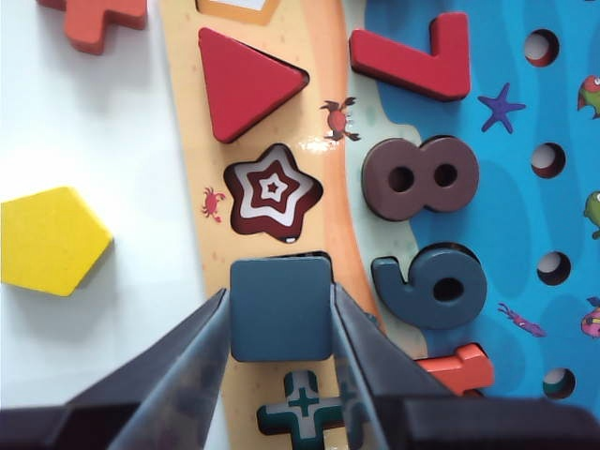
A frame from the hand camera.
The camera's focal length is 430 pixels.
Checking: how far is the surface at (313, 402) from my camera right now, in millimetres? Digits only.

162

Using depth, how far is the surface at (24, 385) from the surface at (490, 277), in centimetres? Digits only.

16.5

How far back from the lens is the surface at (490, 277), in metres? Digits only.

0.154

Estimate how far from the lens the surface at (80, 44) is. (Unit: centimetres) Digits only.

13.3

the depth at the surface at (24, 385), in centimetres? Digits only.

14.4

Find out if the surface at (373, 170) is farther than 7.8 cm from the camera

Yes

